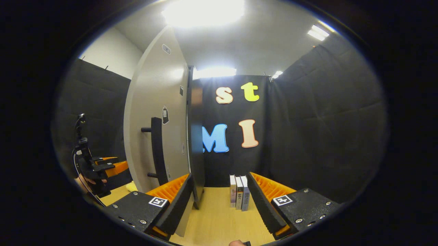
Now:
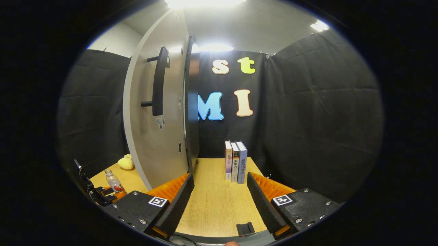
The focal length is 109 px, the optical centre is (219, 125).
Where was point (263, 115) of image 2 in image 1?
[268, 145]
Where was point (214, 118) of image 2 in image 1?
[220, 150]
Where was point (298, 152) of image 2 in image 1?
[304, 179]
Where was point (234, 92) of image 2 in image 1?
[239, 123]
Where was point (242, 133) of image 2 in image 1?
[248, 163]
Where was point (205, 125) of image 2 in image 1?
[210, 157]
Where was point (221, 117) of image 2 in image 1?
[226, 149]
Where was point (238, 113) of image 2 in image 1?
[243, 144]
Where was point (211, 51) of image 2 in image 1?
[213, 77]
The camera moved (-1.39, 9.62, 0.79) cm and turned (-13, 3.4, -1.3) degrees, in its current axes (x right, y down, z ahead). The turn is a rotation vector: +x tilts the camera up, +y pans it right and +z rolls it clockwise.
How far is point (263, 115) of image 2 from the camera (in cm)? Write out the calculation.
Same point in image 1: (268, 145)
Lens distortion: too large to triangulate
Depth ≈ 96.0 cm
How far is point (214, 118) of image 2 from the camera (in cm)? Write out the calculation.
Same point in image 1: (220, 150)
Lens distortion: small
Corrected for the turn = (220, 150) rotated by (13, -3.4, 1.3) degrees = (213, 125)
Disparity in y = 125 - 118 = 7 px, too small to triangulate
Depth ≈ 96.3 cm
